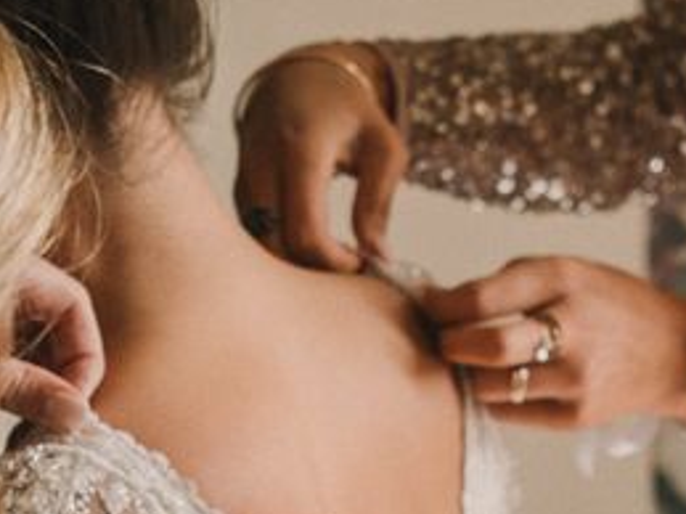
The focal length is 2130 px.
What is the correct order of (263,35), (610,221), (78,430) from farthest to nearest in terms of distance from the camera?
1. (610,221)
2. (263,35)
3. (78,430)

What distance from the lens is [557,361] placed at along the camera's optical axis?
135 centimetres

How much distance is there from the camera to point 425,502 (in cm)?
123

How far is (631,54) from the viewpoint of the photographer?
1594 millimetres

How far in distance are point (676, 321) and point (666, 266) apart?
102 cm

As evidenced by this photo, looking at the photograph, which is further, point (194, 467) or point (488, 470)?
point (488, 470)

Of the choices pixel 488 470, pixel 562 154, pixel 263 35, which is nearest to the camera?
pixel 488 470

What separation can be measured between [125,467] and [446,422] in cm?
29

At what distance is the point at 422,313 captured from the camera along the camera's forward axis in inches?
51.1

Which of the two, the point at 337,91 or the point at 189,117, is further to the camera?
the point at 337,91

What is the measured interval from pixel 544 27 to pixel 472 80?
0.75m

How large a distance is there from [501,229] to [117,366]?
117 centimetres

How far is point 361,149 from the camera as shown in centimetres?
142

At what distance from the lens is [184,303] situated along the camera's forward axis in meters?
1.14

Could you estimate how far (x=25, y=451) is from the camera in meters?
1.03

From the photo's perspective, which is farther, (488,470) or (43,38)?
(488,470)

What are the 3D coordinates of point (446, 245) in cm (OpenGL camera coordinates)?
(11, 1, -221)

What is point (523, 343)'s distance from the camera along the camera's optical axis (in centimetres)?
129

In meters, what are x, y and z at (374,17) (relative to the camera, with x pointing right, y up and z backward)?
(0.03, 0.24, -2.11)

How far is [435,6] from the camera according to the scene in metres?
2.17

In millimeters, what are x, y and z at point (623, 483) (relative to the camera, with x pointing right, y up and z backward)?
(322, -260, -2443)

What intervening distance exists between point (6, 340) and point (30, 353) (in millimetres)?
177

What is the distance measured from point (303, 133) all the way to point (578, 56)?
30cm
